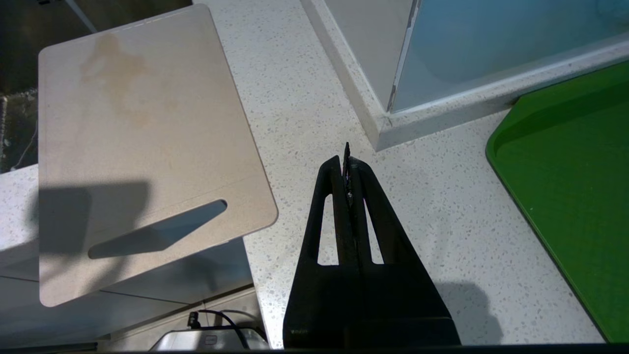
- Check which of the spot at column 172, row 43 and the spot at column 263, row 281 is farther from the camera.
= spot at column 172, row 43
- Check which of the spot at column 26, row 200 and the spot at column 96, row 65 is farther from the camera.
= spot at column 96, row 65
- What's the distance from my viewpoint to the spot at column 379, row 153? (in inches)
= 14.6
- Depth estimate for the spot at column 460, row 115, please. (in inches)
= 14.5
